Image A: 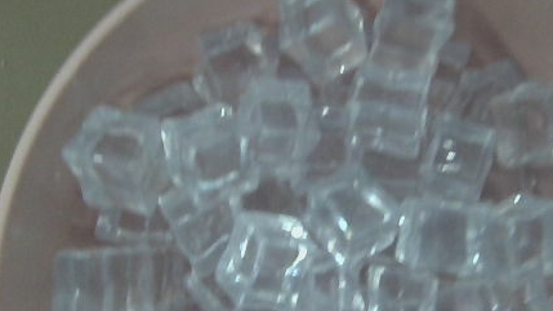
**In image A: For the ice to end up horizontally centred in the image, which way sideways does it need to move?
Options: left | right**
right

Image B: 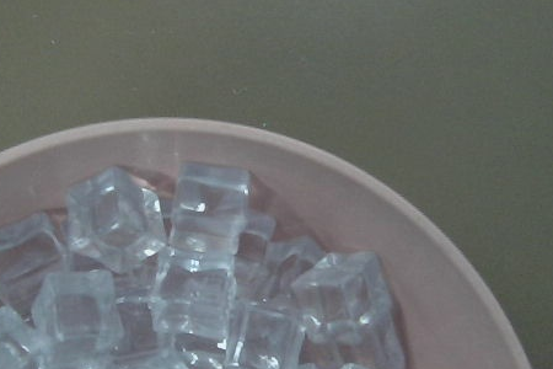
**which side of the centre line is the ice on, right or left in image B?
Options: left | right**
left

